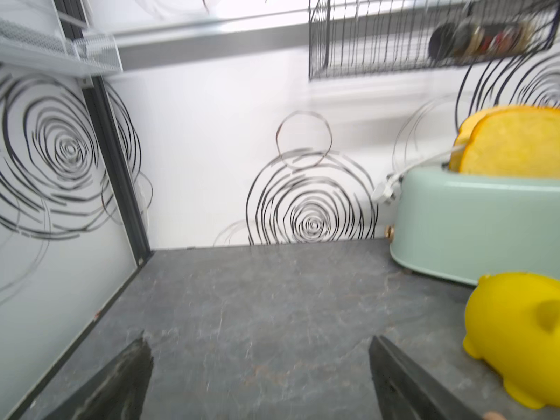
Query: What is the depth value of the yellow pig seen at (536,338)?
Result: 22 centimetres
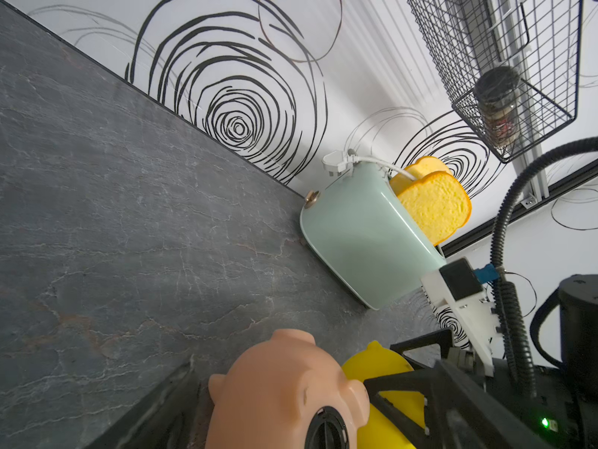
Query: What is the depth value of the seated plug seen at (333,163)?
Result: 37 centimetres
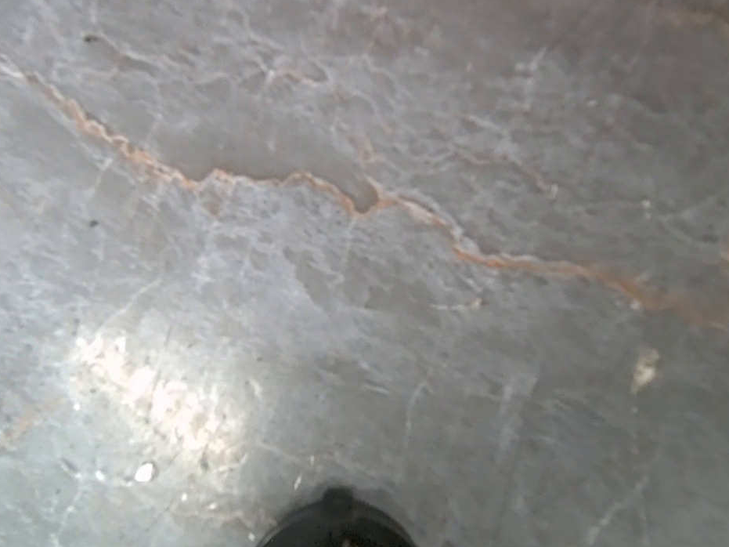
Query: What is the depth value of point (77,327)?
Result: 10 centimetres
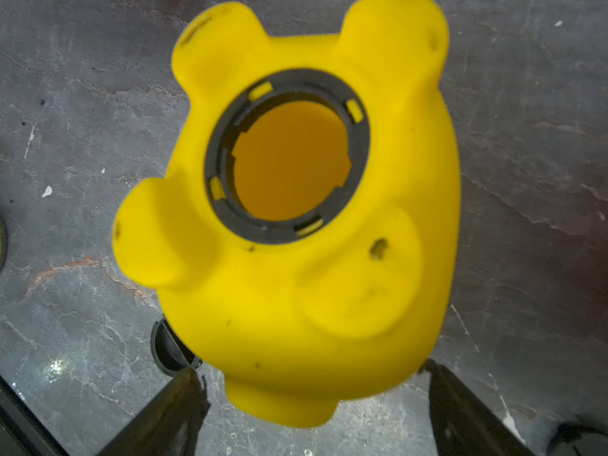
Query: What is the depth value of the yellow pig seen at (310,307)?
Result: 6 centimetres
